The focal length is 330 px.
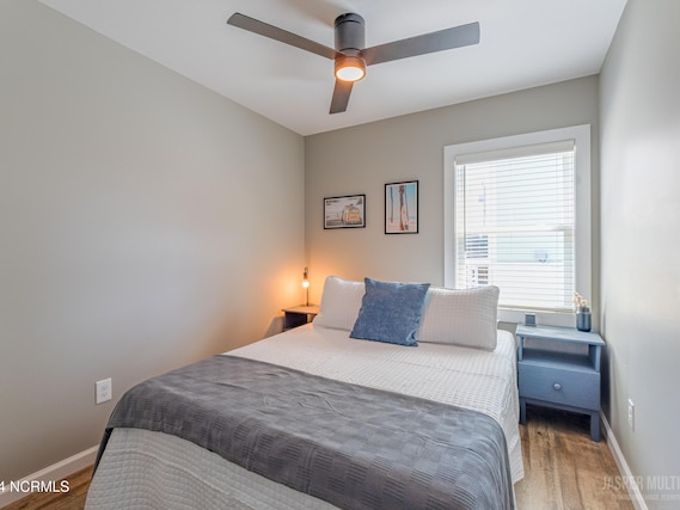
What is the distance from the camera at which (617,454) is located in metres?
1.88

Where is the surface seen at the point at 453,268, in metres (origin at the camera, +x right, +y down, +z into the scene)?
(1.03, 0.12, 2.99)

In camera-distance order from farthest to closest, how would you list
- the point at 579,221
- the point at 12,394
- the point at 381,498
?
the point at 579,221 > the point at 12,394 > the point at 381,498

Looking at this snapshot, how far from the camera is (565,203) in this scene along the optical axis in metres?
2.57

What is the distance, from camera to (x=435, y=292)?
2409mm

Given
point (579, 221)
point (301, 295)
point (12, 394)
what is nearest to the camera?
point (12, 394)

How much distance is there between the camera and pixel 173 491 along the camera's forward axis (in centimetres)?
126

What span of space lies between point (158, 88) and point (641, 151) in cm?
290

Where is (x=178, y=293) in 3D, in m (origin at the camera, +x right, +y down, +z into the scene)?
(-1.20, 0.28, 2.50)

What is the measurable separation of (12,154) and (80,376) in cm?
125

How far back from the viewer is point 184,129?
2531mm

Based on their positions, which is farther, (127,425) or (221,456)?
(127,425)

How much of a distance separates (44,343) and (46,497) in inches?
30.8

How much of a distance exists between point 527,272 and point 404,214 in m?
1.18

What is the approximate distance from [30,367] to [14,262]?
56cm

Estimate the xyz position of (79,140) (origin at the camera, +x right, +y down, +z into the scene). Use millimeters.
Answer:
(-1510, -667, 1949)

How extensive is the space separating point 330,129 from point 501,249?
2.13 meters

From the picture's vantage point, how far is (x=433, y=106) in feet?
9.92

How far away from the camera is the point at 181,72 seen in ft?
8.12

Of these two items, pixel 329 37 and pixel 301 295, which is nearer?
pixel 329 37

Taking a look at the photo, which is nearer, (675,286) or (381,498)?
(381,498)

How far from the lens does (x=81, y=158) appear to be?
1957 millimetres

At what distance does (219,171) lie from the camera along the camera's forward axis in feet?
9.25
